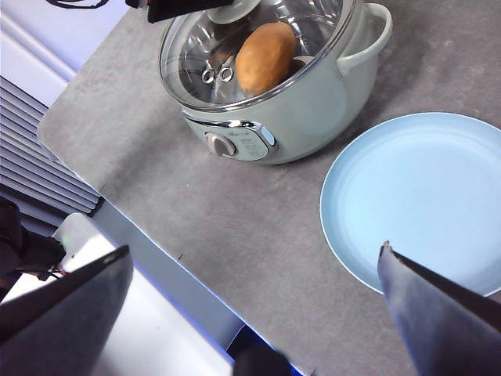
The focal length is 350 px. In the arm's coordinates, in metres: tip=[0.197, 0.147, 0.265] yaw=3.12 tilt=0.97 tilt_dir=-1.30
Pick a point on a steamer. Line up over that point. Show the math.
Steamer: pixel (297, 110)
Going straight down, the gripper lands at: (356, 343)
Gap right in the image ≈ -0.013 m
Gap up in the image ≈ 0.203 m
Image right, in the arm's axes = (cos(yaw), sin(yaw)) = (cos(3.12), sin(3.12)) = (-1.000, 0.022)
Image up, in the arm's axes = (-sin(yaw), cos(yaw)) = (-0.022, -1.000)
Move = gap right × image right + gap up × image up = -0.013 × (-1.000, 0.022) + 0.203 × (-0.022, -1.000) = (0.009, -0.203) m
New position = tip + move = (0.197, 0.147) + (0.009, -0.203) = (0.206, -0.056) m
Length of the move = √(0.009² + (-0.203)²) = 0.203 m
Lined up already (within 0.02 m)? 0.203 ≥ 0.02, so no
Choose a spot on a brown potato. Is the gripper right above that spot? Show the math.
Brown potato: pixel (266, 57)
Going straight down, the gripper lands at: (356, 343)
Gap right in the image ≈ -0.046 m
Gap up in the image ≈ 0.295 m
Image right, in the arm's axes = (cos(yaw), sin(yaw)) = (cos(3.12), sin(3.12)) = (-1.000, 0.022)
Image up, in the arm's axes = (-sin(yaw), cos(yaw)) = (-0.022, -1.000)
Move = gap right × image right + gap up × image up = -0.046 × (-1.000, 0.022) + 0.295 × (-0.022, -1.000) = (0.040, -0.296) m
New position = tip + move = (0.197, 0.147) + (0.040, -0.296) = (0.237, -0.149) m
Length of the move = √(0.040² + (-0.296)²) = 0.299 m
Lined up (within 0.02 m)? 0.299 ≥ 0.02, so no
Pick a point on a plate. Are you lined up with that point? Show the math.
Plate: pixel (423, 197)
Going straight down, the gripper lands at: (356, 343)
Gap right in the image ≈ 0.088 m
Gap up in the image ≈ 0.134 m
Image right, in the arm's axes = (cos(yaw), sin(yaw)) = (cos(3.12), sin(3.12)) = (-1.000, 0.022)
Image up, in the arm's axes = (-sin(yaw), cos(yaw)) = (-0.022, -1.000)
Move = gap right × image right + gap up × image up = 0.088 × (-1.000, 0.022) + 0.134 × (-0.022, -1.000) = (-0.091, -0.132) m
New position = tip + move = (0.197, 0.147) + (-0.091, -0.132) = (0.106, 0.015) m
Length of the move = √((-0.091)² + (-0.132)²) = 0.160 m
Lined up (within 0.02 m)? 0.160 ≥ 0.02, so no
